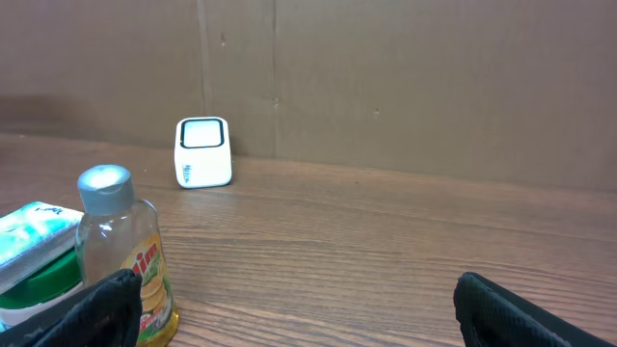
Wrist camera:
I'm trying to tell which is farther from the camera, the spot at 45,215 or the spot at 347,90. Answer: spot at 347,90
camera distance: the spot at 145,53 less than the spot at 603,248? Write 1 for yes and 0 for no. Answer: 0
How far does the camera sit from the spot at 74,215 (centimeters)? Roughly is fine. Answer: 26
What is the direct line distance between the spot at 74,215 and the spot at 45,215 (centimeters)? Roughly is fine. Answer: 2
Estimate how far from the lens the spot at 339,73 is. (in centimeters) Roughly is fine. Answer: 56
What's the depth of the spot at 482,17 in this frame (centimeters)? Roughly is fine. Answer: 49
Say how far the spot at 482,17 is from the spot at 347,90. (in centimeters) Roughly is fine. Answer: 24
